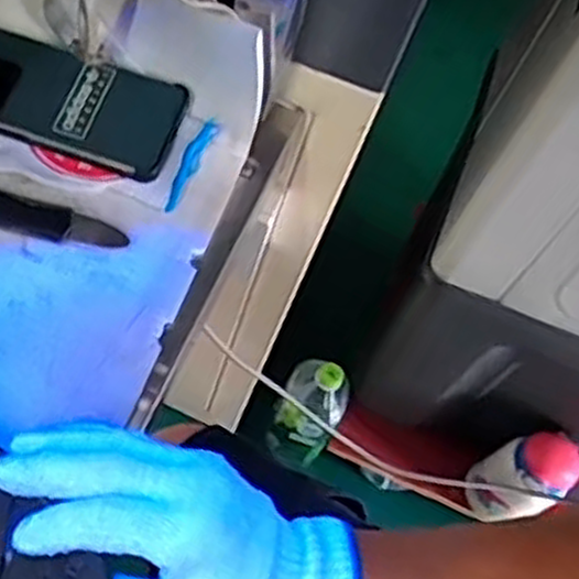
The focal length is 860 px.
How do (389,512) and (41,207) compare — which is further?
(389,512)

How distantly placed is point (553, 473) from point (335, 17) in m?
0.667

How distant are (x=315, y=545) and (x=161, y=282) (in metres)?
0.177

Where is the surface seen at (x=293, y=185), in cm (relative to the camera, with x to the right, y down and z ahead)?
(0.2, -8.7, 72.1)

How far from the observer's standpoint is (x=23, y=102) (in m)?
0.556

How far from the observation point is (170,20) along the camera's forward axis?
0.563 m

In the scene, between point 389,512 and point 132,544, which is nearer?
point 132,544

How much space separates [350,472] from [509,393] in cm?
28.0

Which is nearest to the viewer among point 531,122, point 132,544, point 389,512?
point 132,544

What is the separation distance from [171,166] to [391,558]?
270 mm

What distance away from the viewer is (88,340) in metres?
0.505

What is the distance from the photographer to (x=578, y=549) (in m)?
0.482

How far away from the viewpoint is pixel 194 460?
0.445 metres

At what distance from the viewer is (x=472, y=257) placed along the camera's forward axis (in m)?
0.848

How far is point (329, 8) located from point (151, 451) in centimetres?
32.1

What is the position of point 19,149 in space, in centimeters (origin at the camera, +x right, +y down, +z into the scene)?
(-17.9, -9.3, 55.0)

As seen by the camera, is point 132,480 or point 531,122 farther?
point 531,122

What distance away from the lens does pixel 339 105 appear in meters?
0.632

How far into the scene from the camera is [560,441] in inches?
42.62

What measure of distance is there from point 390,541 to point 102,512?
16.7 cm

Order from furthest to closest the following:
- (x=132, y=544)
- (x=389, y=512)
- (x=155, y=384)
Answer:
(x=389, y=512) → (x=155, y=384) → (x=132, y=544)

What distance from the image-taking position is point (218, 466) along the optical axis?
0.449 m

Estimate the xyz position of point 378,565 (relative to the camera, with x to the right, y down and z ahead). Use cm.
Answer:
(4.3, 14.2, 47.7)
